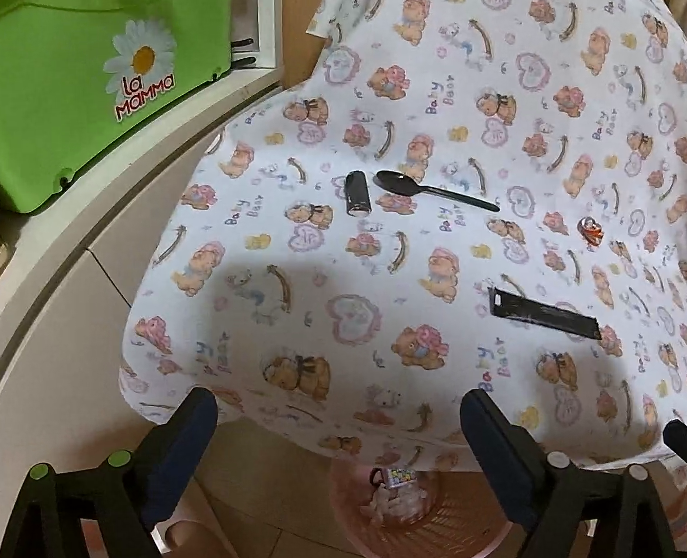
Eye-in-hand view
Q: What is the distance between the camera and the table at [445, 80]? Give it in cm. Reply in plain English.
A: The camera is separated from the table at [445, 80] by 23cm.
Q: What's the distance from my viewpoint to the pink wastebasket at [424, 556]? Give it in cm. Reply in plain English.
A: From where the picture was taken, the pink wastebasket at [424, 556] is about 28cm away.
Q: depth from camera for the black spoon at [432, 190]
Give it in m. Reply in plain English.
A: The black spoon at [432, 190] sits 0.27m from the camera.
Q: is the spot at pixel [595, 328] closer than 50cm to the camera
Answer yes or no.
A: Yes
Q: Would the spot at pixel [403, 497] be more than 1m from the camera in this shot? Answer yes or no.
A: No
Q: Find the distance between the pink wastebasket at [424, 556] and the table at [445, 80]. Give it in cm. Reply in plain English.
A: Measured point to point, the pink wastebasket at [424, 556] and the table at [445, 80] are 50cm apart.
